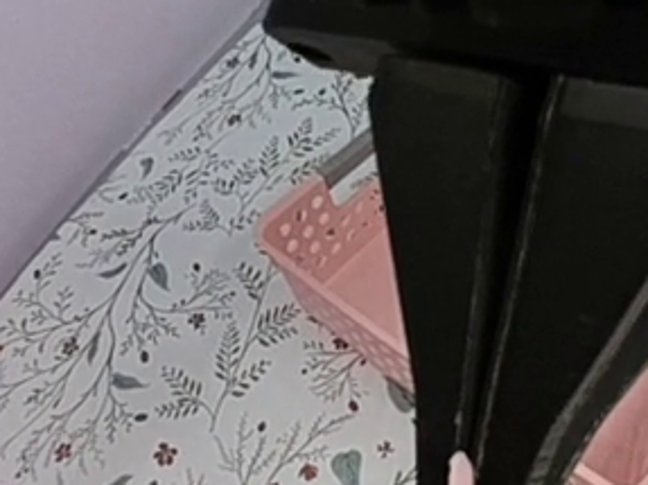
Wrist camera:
<question>nearer the camera? the surface at 184,274 or the surface at 513,156
Options: the surface at 184,274 | the surface at 513,156</question>
<answer>the surface at 513,156</answer>
<question>For my depth test, please say which of the surface at 479,208 and the surface at 93,314 is the farther object.
Options: the surface at 479,208 | the surface at 93,314</question>
<answer>the surface at 93,314</answer>
<question>Determine the distance from the surface at 563,109 to the surface at 479,208.</question>
<answer>1.7 centimeters</answer>
<question>Checking: how far is the surface at 244,461 from my camera right now?
Options: 47.9 centimeters | 72.6 centimeters | 31.7 centimeters | 110.0 centimeters</question>
<answer>47.9 centimeters</answer>
<question>Between the surface at 351,116 and the surface at 563,109, what's closest to the camera?
Options: the surface at 351,116 | the surface at 563,109</question>
<answer>the surface at 563,109</answer>
<question>How far apart, point to point, are the surface at 244,461 and the surface at 513,156?
Options: 14.6 centimeters | 42.1 centimeters | 24.8 centimeters</question>
<answer>42.1 centimeters</answer>
<question>What's the spatial distance between the surface at 93,314 and the surface at 184,274?
Options: 8.0 centimeters | 12.0 centimeters</question>
<answer>8.0 centimeters</answer>
